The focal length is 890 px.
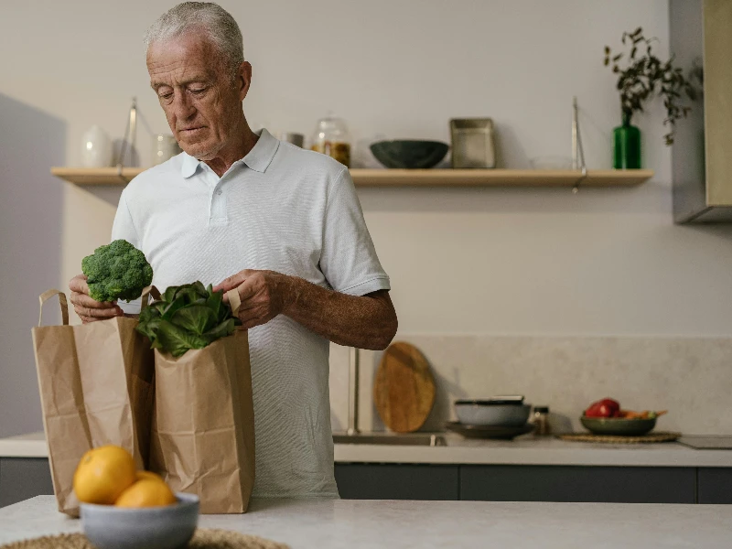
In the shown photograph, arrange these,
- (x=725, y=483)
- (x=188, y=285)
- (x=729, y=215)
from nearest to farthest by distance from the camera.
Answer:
(x=188, y=285) < (x=725, y=483) < (x=729, y=215)

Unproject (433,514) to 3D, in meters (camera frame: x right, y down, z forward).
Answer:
(0.09, 0.33, 1.24)

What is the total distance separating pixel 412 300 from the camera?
122 inches

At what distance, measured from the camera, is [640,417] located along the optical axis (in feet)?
9.00

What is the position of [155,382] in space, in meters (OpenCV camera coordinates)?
(-0.28, 0.14, 1.18)

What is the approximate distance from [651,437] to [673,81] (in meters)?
1.17

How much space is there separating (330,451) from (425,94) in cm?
189

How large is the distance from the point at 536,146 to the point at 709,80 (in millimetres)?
621

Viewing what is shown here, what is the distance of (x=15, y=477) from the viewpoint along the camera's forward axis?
2.48 m

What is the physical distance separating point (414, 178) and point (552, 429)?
960 millimetres

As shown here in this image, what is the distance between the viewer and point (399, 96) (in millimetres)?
3168

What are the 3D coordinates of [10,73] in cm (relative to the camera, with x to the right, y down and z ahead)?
(-130, -73, 325)

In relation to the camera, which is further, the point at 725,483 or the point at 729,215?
the point at 729,215

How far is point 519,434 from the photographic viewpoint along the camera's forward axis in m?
2.70

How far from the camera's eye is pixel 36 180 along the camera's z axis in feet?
10.5

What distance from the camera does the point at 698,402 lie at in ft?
9.86

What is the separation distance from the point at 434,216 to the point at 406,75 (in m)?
0.51

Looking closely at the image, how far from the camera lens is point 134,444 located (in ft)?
3.77

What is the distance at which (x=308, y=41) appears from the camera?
10.5 feet

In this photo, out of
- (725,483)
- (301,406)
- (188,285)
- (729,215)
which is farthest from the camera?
(729,215)

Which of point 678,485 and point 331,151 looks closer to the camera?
point 678,485

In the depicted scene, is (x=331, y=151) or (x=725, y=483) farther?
(x=331, y=151)

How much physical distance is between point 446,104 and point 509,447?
1.28 m
